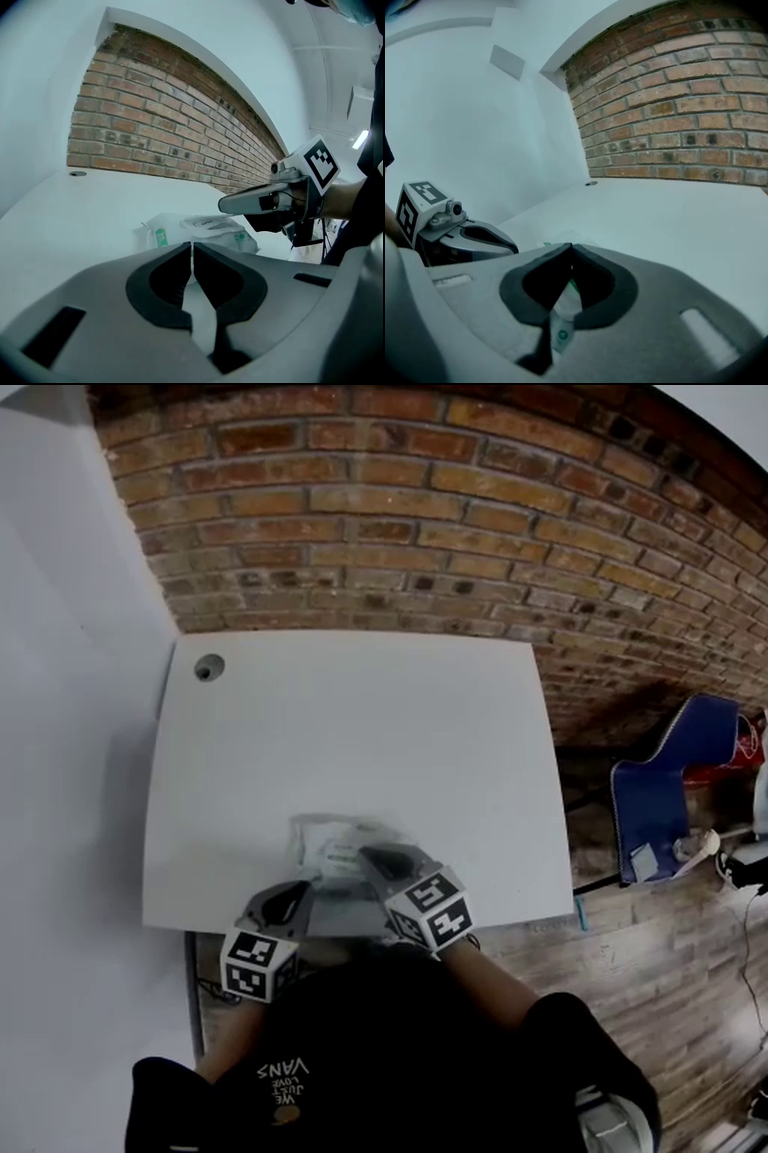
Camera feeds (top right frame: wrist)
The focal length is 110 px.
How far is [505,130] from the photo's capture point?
401mm

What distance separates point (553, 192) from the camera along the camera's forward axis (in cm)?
56.3

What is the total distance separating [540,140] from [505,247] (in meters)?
0.49

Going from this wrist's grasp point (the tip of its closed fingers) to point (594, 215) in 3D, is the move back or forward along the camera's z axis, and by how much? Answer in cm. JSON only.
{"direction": "forward", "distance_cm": 20.4}

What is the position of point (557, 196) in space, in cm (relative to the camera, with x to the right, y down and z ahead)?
(-8.9, 2.3, 52.5)

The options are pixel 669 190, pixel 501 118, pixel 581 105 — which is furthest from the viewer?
pixel 581 105

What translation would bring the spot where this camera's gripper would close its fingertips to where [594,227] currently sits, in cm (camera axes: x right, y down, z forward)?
(5.6, 3.5, 16.3)

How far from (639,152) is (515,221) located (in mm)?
566

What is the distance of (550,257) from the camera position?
76 millimetres

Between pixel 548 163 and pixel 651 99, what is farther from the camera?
pixel 548 163

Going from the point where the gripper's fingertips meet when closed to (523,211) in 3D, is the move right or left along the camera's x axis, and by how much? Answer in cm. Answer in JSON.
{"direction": "left", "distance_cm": 22.8}

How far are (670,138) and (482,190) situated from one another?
749mm

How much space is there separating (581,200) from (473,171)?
449 mm

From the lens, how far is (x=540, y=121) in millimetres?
478

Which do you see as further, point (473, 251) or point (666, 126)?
point (666, 126)

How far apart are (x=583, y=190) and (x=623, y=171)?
8.41 inches

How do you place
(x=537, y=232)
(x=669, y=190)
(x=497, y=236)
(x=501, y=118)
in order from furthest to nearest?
(x=501, y=118) > (x=669, y=190) > (x=537, y=232) > (x=497, y=236)

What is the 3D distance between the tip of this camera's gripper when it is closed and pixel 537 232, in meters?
0.22

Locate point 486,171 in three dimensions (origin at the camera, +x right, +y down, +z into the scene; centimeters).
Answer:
(-36.1, -8.0, 38.0)

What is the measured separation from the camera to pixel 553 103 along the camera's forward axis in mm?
500

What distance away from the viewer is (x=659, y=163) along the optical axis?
0.39 meters

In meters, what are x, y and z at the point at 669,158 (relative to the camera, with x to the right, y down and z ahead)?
(0.355, -0.125, 0.356)

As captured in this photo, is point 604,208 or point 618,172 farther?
point 618,172

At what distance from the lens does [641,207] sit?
294 mm

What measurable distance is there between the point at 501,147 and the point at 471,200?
0.25 m

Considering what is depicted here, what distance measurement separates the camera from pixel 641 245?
18.4 centimetres

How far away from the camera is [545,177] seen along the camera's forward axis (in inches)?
20.81
